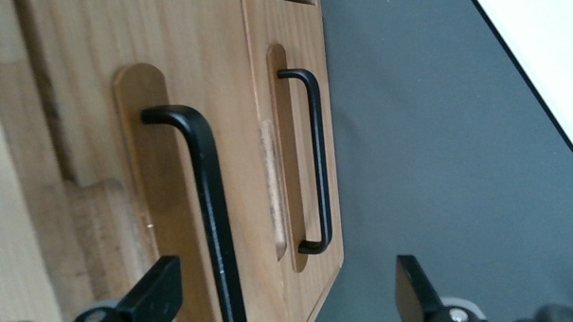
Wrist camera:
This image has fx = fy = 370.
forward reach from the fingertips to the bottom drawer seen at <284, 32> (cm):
18.6
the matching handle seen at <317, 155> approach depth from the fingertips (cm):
15.9
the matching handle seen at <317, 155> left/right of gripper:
right
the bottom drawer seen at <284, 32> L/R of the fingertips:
left
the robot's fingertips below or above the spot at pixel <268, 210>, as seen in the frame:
below
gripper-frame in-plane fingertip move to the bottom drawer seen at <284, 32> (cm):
1.2 to the left; 12.3 up
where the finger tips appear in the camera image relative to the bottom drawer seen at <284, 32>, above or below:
below
